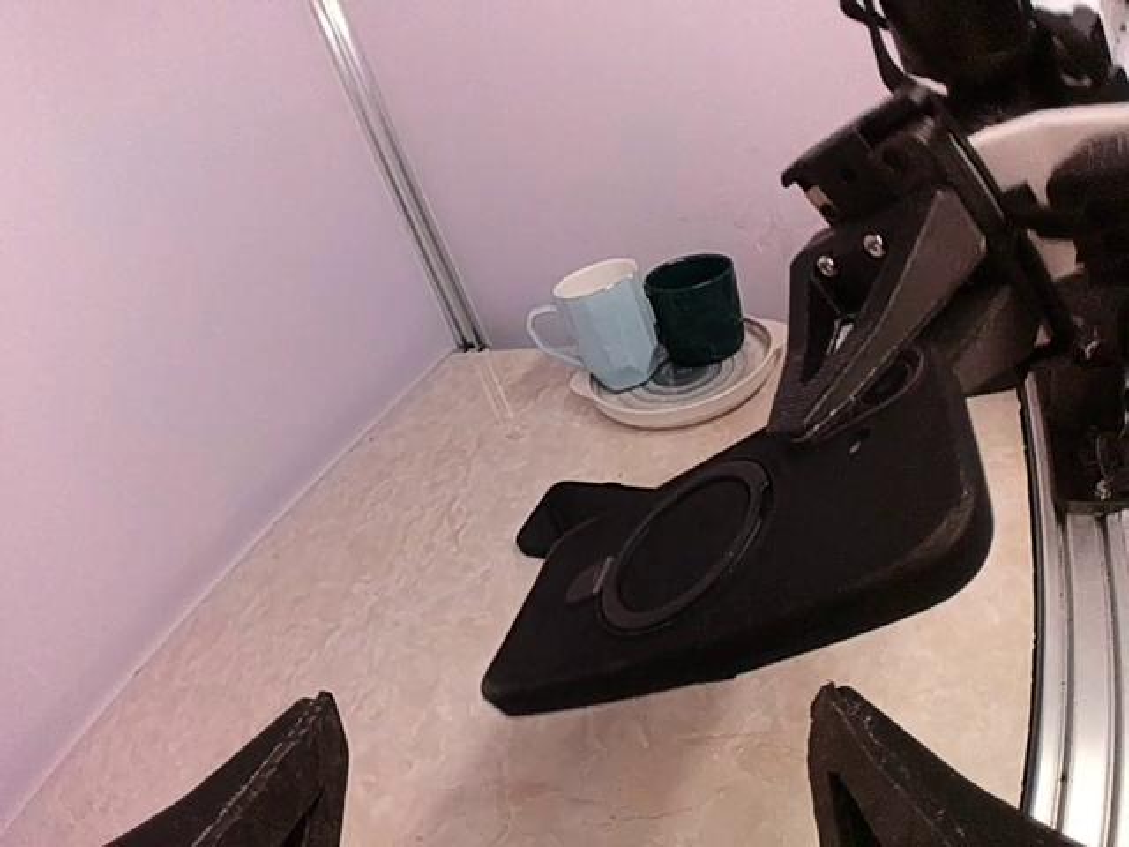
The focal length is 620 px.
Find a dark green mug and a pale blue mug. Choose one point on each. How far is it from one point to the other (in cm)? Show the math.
Dark green mug: at (692, 290), depth ≈ 54.7 cm
Pale blue mug: at (602, 304), depth ≈ 54.3 cm
Difference in the image plane ≈ 8.3 cm
Depth difference = 54.7 − 54.3 = 0.4 cm
Straight-line distance = √(difference in the image plane² + depth difference²) = √(8.3² + 0.4²) = 8.3 cm
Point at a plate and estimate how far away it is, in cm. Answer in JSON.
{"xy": [676, 397], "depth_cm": 56.8}
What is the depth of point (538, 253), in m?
0.80
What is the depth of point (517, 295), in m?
0.86
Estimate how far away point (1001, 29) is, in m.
0.14
